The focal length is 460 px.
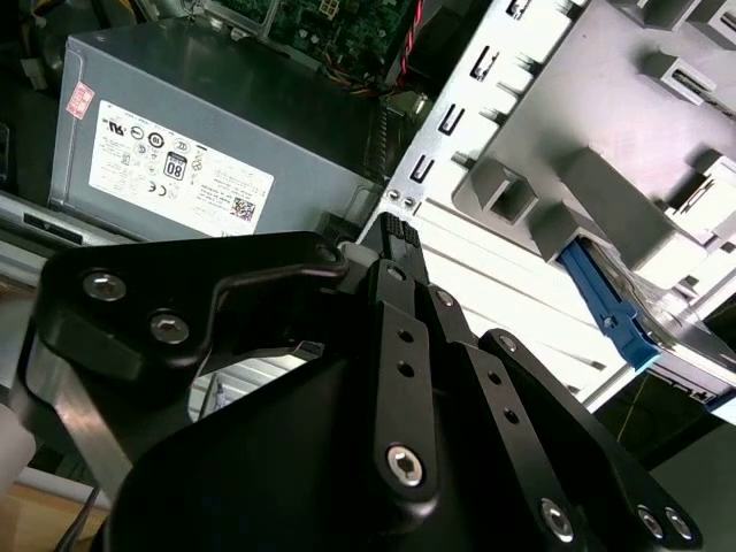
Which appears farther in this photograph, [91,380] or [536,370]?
[536,370]

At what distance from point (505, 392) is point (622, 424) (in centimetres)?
190.8

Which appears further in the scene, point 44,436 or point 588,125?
point 588,125

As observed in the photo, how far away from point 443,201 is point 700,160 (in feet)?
0.64

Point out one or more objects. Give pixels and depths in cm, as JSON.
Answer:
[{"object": "grey holder tray", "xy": [598, 184], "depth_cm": 30.7}, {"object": "disk", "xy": [604, 305], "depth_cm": 28.7}, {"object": "power-supply box", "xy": [208, 127], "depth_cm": 19.3}]

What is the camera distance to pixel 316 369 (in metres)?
0.09

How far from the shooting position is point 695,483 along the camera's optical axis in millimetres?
1663

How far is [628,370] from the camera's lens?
0.47 m

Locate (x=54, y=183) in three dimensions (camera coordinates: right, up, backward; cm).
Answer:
(-14.6, 4.2, -21.0)

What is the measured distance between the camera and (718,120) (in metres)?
0.33

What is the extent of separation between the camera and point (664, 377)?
26.2 cm

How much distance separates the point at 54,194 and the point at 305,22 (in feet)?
0.60

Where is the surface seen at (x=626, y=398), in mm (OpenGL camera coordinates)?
(921, -443, -1600)

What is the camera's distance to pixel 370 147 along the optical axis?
238 mm

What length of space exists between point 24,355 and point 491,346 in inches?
3.93

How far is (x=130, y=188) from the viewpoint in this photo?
0.21m

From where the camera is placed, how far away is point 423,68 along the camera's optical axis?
0.17 metres

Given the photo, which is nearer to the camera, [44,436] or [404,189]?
[44,436]
